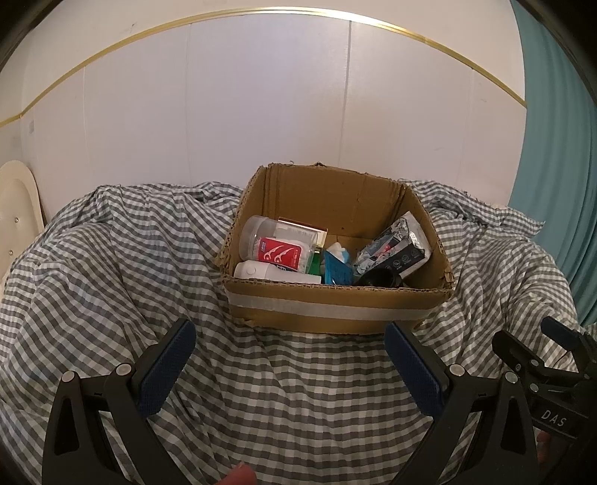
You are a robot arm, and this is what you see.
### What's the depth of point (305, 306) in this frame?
about 9.3 in

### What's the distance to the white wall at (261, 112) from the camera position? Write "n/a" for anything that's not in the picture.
about 17.3 in

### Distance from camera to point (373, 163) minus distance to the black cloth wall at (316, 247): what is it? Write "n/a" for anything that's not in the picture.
n/a

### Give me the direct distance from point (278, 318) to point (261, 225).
about 4.5 in

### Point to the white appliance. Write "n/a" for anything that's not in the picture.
n/a

